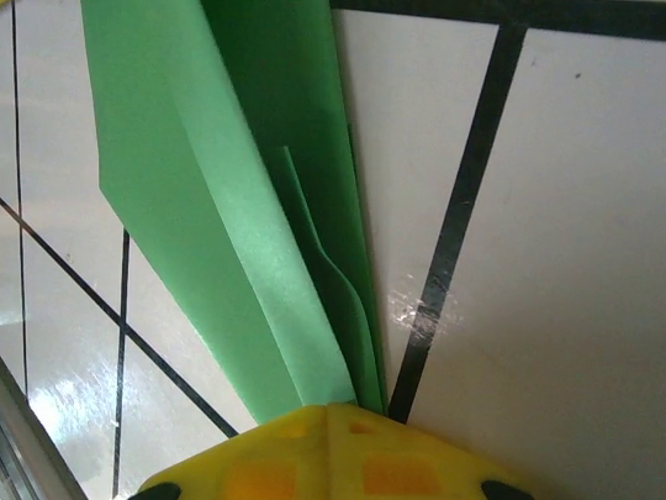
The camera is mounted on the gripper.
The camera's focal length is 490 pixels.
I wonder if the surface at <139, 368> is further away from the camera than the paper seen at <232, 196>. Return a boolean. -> true
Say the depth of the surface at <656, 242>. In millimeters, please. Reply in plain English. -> The surface at <656, 242> is at a depth of 57 mm.
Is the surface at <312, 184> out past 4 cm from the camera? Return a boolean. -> true
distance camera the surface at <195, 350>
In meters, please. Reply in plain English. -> The surface at <195, 350> sits 0.128 m from the camera.
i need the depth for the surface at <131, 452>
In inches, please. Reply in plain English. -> The camera sees the surface at <131, 452> at a depth of 6.5 in.
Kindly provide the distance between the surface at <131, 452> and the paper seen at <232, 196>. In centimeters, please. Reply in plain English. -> The 3D distance between the surface at <131, 452> and the paper seen at <232, 196> comes to 11.8 cm.
